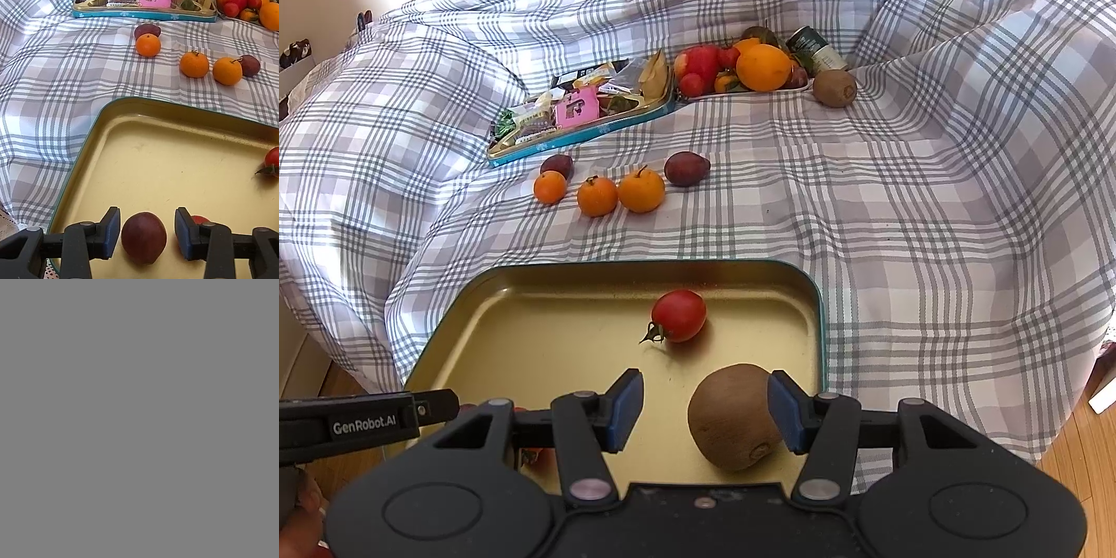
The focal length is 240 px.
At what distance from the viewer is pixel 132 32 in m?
0.409

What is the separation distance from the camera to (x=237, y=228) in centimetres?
22.1

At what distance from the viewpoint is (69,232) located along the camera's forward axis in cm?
9.1

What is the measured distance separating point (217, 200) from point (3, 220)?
36.0cm

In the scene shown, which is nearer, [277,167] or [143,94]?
[277,167]

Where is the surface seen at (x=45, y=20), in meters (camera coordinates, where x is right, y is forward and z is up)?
(-0.192, 0.433, 0.245)

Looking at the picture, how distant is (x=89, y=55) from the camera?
0.369m

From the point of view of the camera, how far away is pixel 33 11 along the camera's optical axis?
0.412 meters

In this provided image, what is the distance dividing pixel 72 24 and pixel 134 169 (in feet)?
1.096

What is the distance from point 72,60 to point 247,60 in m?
0.273

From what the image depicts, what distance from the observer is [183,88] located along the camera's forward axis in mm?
330

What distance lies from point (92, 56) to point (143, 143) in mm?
185

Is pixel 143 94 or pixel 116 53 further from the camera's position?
pixel 116 53

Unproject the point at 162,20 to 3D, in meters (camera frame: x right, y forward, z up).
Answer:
(0.044, 0.445, 0.237)

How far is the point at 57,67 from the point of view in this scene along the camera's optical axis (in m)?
0.350

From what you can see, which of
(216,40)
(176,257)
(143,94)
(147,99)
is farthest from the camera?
(216,40)

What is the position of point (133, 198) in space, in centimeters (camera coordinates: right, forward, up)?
(-0.6, 23.6, -5.8)

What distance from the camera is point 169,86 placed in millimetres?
334

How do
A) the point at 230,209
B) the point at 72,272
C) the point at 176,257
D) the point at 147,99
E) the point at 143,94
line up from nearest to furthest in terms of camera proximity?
the point at 72,272, the point at 176,257, the point at 230,209, the point at 147,99, the point at 143,94

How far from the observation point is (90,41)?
1.289ft

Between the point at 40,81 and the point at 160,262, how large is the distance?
28.7 centimetres

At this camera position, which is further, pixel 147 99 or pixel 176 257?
pixel 147 99

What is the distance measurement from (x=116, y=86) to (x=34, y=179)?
16.1 centimetres
